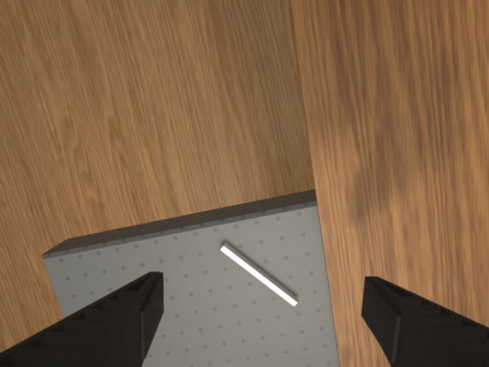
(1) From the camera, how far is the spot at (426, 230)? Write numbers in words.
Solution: Fifteen centimetres.
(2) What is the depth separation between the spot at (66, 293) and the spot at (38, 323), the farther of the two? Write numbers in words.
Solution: One hundred five centimetres.
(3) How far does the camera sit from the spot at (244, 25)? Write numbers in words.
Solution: Ninety-eight centimetres.
